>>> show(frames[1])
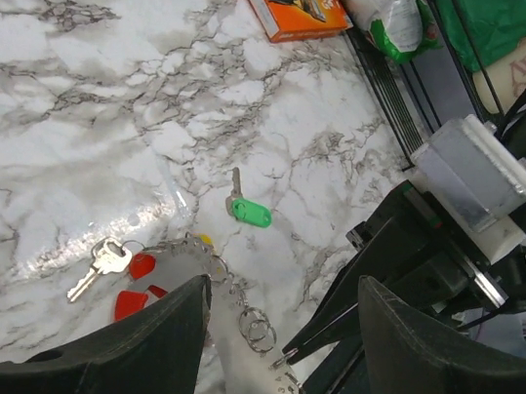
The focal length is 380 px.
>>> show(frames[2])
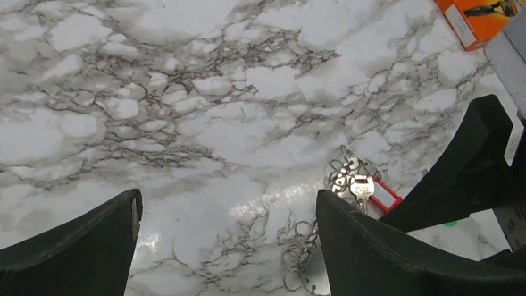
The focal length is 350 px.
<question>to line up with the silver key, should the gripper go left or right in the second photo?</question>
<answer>right</answer>
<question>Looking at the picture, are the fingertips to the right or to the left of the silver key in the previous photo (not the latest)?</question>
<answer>right</answer>
